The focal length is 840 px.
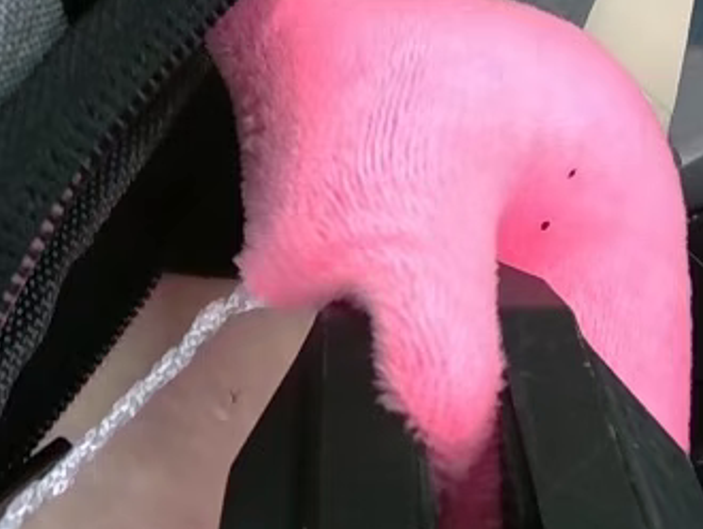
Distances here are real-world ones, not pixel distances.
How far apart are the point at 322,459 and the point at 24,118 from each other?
4.0cm

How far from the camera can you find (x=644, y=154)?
10.2 cm

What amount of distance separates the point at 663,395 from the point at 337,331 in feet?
0.162

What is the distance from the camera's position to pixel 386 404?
2.54 inches

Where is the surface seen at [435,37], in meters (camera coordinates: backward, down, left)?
(-0.088, -0.024, -0.009)

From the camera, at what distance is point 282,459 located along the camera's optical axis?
6.5 cm

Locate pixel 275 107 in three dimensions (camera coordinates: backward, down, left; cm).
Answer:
(-8.8, -1.7, 0.8)

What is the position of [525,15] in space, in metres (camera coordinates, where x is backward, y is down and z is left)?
(-0.098, -0.030, -0.021)

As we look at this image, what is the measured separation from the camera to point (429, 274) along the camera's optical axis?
7.0 centimetres

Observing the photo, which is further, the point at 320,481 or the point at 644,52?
the point at 644,52

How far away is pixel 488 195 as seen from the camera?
3.23 inches

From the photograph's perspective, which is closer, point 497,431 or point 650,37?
point 497,431

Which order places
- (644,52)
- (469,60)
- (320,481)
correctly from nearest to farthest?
(320,481), (469,60), (644,52)

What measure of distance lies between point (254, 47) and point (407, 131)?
0.86 inches

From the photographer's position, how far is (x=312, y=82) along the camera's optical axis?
0.086 meters

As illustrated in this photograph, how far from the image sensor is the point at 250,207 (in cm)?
8.7

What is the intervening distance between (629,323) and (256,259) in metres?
0.045

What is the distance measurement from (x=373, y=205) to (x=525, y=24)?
0.118ft

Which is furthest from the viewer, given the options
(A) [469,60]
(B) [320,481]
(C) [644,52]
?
(C) [644,52]

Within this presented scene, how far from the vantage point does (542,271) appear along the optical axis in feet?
0.320

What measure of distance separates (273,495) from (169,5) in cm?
4.6

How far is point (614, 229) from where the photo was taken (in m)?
0.100
